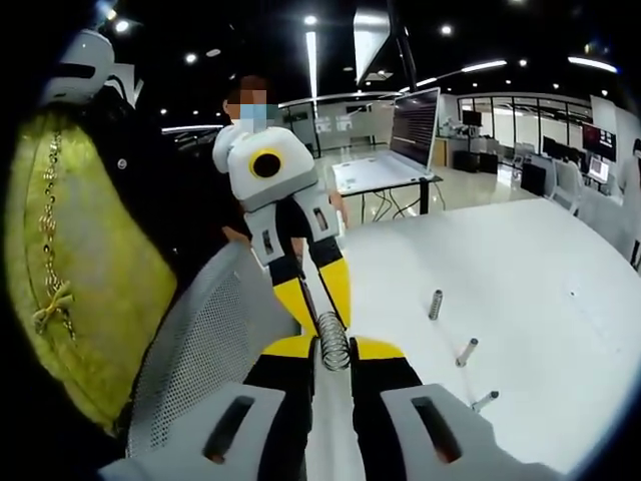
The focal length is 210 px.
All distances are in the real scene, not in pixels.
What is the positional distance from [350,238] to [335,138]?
5.549 metres

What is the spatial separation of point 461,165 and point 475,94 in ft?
8.225

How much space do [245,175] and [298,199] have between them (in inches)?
2.17

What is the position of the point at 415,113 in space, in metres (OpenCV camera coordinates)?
(0.259, -0.395, 0.512)

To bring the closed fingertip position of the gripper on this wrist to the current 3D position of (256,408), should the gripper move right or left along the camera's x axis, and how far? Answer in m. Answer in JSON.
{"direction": "left", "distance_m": 0.026}

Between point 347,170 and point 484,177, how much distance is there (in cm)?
430.5

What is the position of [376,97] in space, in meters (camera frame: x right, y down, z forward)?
(1.279, -4.001, 4.659)

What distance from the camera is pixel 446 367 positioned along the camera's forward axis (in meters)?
0.227

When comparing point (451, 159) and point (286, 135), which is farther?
point (451, 159)

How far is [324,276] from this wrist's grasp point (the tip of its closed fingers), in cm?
4.9

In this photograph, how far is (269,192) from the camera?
184 mm

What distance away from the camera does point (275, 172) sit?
166 mm

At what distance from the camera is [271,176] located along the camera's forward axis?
16.8 cm

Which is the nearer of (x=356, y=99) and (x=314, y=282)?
(x=314, y=282)

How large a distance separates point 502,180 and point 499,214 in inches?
164.50

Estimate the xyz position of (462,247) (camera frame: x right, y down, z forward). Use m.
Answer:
(0.331, 0.005, 0.454)

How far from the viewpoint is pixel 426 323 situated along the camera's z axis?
0.302 metres

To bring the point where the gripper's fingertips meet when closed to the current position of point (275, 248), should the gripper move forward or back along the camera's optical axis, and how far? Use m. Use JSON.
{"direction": "forward", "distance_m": 0.047}

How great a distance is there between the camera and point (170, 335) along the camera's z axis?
16.0 centimetres

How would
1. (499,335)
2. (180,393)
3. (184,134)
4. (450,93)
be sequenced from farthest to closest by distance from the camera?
(450,93)
(184,134)
(499,335)
(180,393)

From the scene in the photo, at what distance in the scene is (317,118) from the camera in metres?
5.123

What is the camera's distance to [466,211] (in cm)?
60.9

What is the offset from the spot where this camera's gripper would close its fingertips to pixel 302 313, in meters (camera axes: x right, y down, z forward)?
(-0.022, -0.014, 0.018)

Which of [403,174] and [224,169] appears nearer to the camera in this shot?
[224,169]

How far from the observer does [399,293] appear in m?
0.372

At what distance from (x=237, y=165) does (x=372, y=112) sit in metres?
5.842

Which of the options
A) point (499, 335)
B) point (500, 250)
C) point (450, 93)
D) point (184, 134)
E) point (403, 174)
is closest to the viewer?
point (499, 335)
